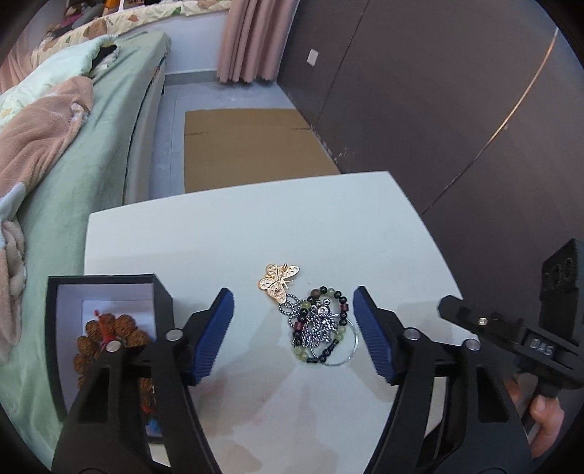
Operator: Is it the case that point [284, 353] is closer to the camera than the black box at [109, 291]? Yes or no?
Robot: No
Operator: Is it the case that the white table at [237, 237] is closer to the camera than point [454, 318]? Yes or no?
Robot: No
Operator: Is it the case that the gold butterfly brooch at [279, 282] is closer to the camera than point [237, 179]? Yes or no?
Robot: Yes
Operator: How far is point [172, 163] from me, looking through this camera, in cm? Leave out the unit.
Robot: 81.5
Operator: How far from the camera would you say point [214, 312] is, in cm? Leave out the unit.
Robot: 8.9
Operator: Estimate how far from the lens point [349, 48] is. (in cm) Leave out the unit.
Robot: 73.2
